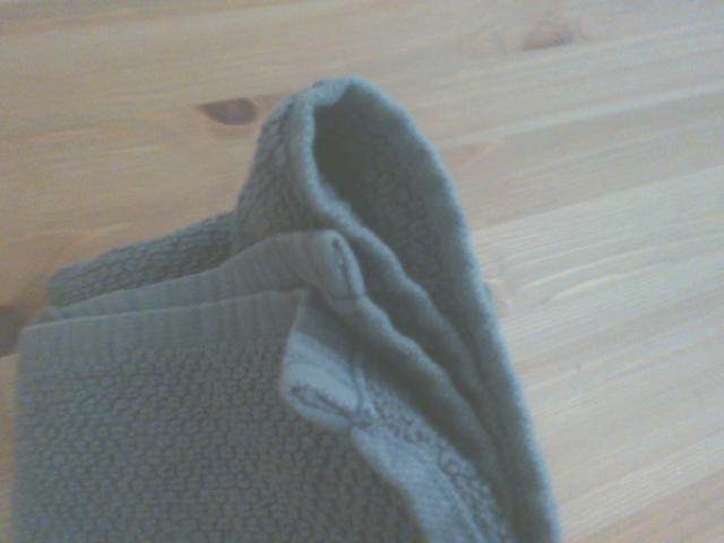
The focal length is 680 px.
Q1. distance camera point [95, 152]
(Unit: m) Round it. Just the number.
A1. 0.30

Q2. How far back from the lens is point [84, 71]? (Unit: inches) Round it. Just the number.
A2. 12

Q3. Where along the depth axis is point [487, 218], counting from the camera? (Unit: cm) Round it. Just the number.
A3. 35

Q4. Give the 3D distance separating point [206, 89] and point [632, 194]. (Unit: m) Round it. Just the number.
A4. 0.23

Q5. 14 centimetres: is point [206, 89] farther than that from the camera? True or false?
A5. True

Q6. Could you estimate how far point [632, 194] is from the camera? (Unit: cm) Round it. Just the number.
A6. 38

